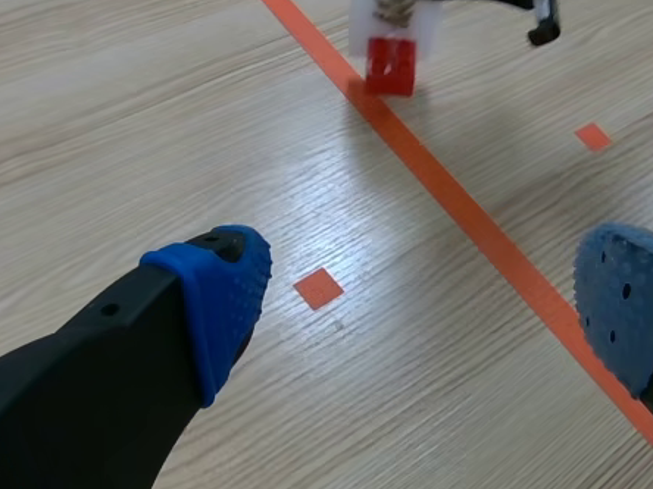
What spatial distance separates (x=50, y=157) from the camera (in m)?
0.365

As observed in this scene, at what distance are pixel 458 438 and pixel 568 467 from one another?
0.178ft

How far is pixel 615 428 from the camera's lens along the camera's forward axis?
0.277 metres

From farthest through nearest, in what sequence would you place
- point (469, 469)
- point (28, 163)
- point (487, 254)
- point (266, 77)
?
point (266, 77)
point (28, 163)
point (487, 254)
point (469, 469)

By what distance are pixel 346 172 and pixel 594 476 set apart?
0.213 m

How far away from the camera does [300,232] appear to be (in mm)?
336

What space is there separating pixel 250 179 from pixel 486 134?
154 millimetres

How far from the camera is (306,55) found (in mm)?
406

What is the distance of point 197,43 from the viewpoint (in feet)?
1.355

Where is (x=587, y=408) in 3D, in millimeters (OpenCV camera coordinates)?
(131, 83, 282)

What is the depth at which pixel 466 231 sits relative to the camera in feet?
1.098

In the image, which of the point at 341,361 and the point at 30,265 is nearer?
the point at 341,361

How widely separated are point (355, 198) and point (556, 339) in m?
0.139

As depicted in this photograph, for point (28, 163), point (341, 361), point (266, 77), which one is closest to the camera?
point (341, 361)

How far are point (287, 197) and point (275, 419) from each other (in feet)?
0.423

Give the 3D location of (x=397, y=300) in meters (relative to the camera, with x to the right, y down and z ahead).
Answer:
(0.039, 0.030, 0.314)

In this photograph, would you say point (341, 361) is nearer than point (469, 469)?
No

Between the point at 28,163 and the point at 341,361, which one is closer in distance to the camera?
the point at 341,361

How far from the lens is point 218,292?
0.354 feet

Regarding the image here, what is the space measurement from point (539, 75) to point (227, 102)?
218 millimetres

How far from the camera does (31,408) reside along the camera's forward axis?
2.85 inches

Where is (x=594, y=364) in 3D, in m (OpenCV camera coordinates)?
(0.141, 0.063, 0.294)

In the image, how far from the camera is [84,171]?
360 millimetres
